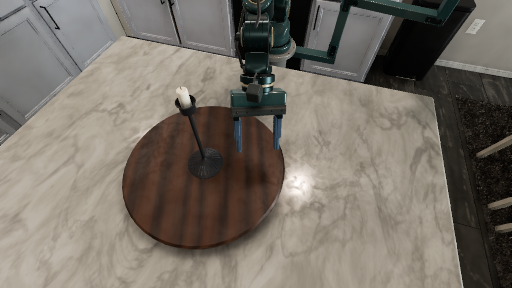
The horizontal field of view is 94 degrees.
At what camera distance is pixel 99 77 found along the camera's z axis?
850 millimetres

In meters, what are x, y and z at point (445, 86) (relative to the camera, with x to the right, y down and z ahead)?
(1.712, -0.519, 2.172)

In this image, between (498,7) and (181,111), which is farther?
(498,7)

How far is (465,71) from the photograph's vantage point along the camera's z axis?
7.522 ft

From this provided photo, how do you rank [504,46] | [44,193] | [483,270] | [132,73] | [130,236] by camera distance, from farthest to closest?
[504,46] > [483,270] > [132,73] > [44,193] > [130,236]

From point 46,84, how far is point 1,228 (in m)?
1.714

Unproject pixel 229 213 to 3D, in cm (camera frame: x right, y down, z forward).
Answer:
(-6.0, 15.7, 54.3)

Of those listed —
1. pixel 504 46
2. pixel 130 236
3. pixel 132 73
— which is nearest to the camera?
pixel 130 236

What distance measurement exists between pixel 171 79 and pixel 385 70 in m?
2.104

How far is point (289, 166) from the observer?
0.650 m

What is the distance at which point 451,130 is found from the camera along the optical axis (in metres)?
1.885

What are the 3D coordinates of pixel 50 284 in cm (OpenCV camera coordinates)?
(-41.9, 28.6, 49.0)

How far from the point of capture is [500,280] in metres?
1.284

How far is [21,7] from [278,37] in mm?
1793

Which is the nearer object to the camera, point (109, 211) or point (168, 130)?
point (109, 211)

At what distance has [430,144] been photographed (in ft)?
2.274

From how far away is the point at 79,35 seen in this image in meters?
1.952

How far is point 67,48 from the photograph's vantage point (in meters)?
1.874

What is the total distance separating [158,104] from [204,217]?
427 millimetres

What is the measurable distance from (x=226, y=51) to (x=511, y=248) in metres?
2.402

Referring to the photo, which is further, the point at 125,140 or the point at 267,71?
the point at 125,140

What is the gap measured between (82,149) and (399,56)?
2.360 meters

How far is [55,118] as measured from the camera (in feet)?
2.432
